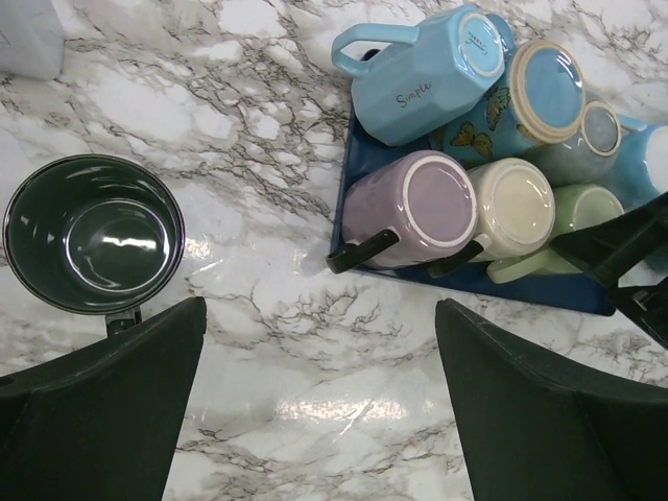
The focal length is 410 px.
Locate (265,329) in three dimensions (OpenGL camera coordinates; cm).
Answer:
(-6.0, -6.2, -34.4)

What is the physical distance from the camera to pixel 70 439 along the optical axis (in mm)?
75

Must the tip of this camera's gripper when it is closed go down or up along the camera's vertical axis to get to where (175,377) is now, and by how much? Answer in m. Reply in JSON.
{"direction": "down", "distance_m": 0.018}

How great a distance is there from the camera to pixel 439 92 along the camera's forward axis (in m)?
0.302

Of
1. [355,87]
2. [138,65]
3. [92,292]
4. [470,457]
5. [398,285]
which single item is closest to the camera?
[470,457]

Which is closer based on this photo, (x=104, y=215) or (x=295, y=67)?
(x=104, y=215)

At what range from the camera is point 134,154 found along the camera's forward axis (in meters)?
0.317

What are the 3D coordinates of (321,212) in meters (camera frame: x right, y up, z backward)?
(-0.013, 0.039, -0.369)

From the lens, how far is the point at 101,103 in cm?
31.1

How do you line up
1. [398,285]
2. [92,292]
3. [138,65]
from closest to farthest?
1. [92,292]
2. [138,65]
3. [398,285]

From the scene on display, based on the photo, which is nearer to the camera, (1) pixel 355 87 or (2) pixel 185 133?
(2) pixel 185 133

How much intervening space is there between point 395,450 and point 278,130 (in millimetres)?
311

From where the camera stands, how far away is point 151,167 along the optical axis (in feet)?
1.051

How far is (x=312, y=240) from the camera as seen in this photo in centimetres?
36.4

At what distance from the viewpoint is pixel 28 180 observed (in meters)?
0.216

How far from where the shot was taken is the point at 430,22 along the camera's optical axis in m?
0.295

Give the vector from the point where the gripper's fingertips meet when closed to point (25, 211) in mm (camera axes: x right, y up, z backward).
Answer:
(-162, 43, -69)

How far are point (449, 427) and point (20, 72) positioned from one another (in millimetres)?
463

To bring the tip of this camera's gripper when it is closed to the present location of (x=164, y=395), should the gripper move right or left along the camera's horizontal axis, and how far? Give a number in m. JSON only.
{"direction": "left", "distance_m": 0.042}

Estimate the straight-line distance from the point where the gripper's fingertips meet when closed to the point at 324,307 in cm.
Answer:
21.6

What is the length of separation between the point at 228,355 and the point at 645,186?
42.6 centimetres

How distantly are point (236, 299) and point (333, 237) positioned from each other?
10.0 cm

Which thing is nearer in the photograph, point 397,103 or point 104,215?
point 104,215

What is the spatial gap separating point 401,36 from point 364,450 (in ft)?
1.136

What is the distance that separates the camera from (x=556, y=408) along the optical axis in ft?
0.224

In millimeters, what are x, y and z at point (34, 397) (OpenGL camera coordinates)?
(-50, -23, -66)

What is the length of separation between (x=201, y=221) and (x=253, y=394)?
148mm
